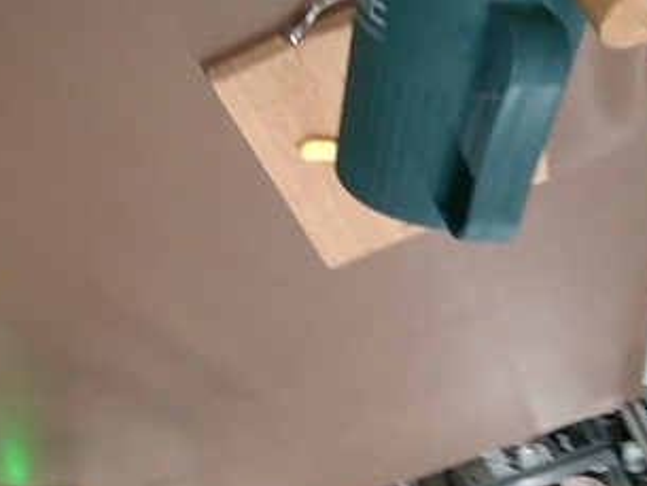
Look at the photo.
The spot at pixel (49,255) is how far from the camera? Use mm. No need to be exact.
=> 718 mm
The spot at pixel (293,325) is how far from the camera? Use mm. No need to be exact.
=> 992 mm
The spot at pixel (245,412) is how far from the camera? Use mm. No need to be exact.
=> 1184 mm
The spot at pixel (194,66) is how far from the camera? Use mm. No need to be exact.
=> 590 mm
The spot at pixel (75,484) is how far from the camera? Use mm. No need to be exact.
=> 1226 mm
